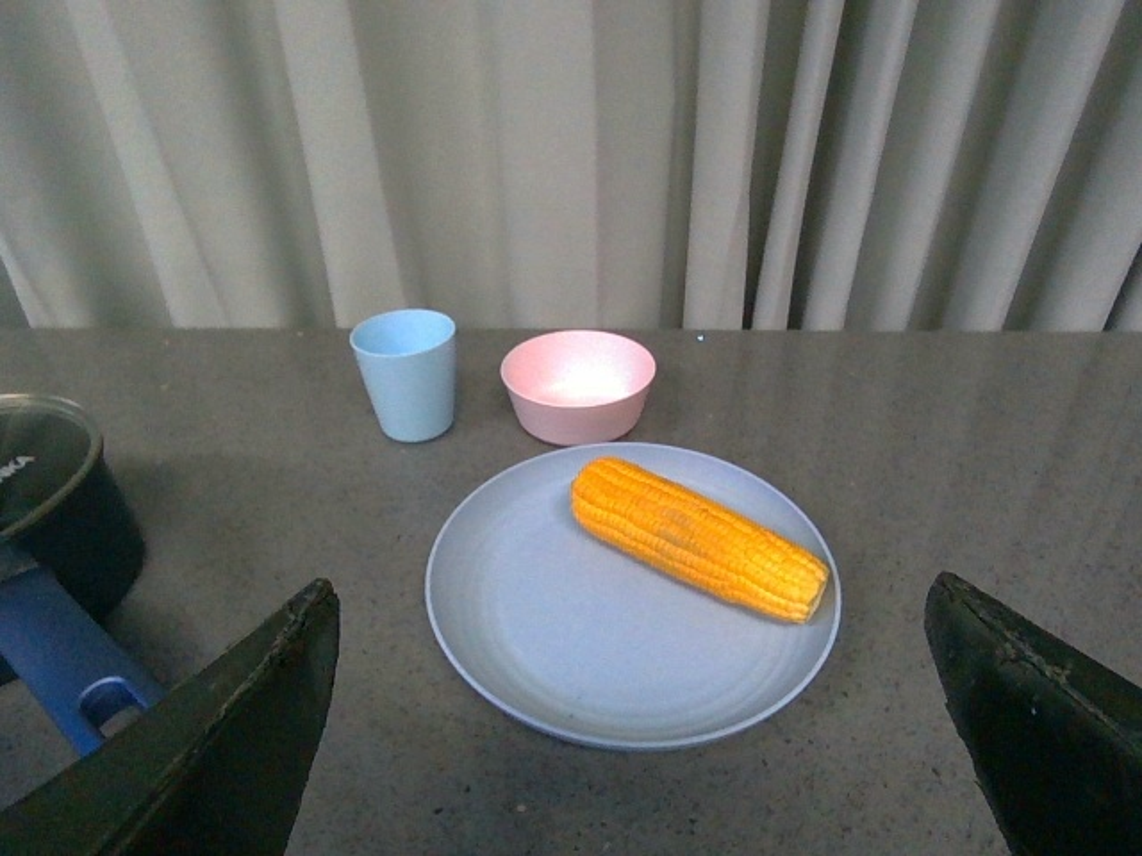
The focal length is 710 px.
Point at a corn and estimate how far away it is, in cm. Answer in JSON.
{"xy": [700, 537], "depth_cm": 38.8}
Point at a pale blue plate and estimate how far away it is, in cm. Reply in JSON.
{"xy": [537, 632], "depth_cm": 38.6}
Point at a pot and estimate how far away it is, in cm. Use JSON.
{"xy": [57, 509], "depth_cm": 36.6}
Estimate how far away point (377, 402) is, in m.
0.539
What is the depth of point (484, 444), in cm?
55.0
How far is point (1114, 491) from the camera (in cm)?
49.6
